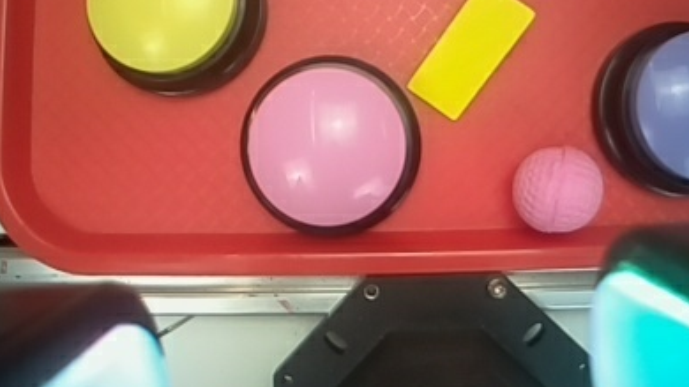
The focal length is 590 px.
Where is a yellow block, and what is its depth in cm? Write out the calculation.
Location: (493, 20)
Edge pixels: (445, 32), (496, 68)
Span in pixels = sqrt((496 - 445)^2 + (68 - 32)^2) = 62 px
Physical span: about 3.0 cm
Distance from the camera = focal length * physical span / span in pixels = 590 * 3.0 / 62 = 28.5 cm
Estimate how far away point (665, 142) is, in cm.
26.5
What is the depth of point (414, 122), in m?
0.284
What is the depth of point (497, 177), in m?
0.294
